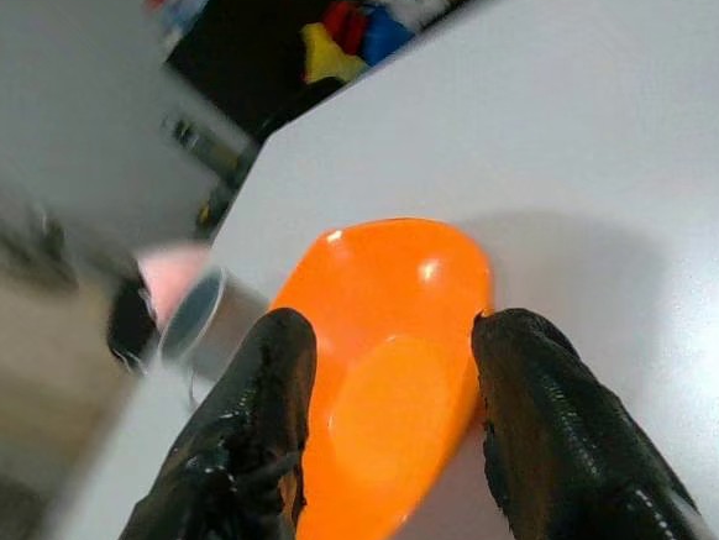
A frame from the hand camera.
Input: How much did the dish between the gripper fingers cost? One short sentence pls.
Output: Can't tell its price from a photo.
Input: From this vantage point, how far off is the point near (392, 377)?
Output: 29.0 centimeters.
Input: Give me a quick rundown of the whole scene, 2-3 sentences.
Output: Two dark gripper fingers are on either side of a shiny orange dish on a white tabletop. A silvery cylindrical cup or can sits near the table edge to the left. The background is blurry, with some red, yellow and blue items at the top and a grey area on the left.
Input: distance from camera to the surface at (619, 447)?
Output: 6.1 centimeters.
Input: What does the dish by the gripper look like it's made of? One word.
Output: Plastic
